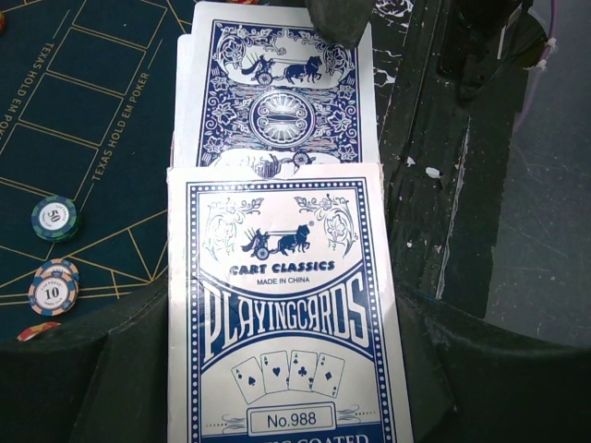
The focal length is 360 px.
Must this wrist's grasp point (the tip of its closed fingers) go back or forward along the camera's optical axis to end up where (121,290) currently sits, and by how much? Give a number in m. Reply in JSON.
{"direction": "forward", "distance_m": 0.194}

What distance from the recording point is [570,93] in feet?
1.50

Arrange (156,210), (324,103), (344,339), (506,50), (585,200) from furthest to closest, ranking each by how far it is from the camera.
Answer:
(506,50) → (585,200) → (156,210) → (324,103) → (344,339)

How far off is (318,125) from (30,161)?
37.1 cm

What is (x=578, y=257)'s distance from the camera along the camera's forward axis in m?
0.41

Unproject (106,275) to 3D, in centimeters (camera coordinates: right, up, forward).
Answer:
(-17.5, -4.9, 34.5)

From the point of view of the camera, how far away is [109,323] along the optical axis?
7.9 centimetres

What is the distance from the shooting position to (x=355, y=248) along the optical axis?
0.339ft

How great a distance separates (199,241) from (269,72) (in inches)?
2.23

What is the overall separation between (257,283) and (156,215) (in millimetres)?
292

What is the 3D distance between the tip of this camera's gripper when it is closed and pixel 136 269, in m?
0.25

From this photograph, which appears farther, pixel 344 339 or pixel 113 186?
pixel 113 186

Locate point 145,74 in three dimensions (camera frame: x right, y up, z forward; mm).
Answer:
(-158, 166, 396)

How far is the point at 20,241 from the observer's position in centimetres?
34.4

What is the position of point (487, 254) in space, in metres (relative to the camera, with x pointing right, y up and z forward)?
(0.218, -0.033, 0.395)

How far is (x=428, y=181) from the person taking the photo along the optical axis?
1.350 ft

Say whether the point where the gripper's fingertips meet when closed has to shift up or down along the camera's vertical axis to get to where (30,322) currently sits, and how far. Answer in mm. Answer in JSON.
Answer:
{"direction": "down", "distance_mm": 72}

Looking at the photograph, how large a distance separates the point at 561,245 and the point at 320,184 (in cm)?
43.0

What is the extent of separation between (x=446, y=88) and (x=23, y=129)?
47.8cm

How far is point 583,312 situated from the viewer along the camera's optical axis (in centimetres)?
39.4

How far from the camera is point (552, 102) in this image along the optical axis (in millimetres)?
452

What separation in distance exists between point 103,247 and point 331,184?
314 mm

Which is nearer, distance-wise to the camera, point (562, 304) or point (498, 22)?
point (562, 304)

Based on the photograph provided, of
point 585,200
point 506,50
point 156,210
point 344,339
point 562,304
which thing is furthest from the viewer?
point 506,50

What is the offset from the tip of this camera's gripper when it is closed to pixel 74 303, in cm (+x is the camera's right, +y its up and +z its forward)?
(-19.4, -5.4, 17.8)

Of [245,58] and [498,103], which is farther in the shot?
[498,103]

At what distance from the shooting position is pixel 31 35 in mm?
393
